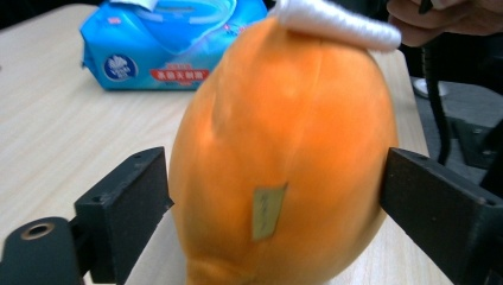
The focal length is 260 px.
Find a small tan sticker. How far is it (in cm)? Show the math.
Position in the image: (268, 210)
Edges: (257, 240), (270, 189)
Span in pixels = √((270 − 257)² + (240 − 189)²) = 53 px
Real span ≈ 1.6 cm
Depth = focal length × real span / span in pixels = 260 × 1.6 / 53 = 7.8 cm
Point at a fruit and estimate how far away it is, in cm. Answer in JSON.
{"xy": [285, 154], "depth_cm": 7.5}
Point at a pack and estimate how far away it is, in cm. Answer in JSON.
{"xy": [172, 40], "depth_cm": 25.4}
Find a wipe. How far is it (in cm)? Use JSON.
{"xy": [336, 23], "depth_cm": 8.3}
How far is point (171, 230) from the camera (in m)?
0.18
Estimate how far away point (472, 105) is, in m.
1.34
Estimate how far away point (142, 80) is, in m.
0.28
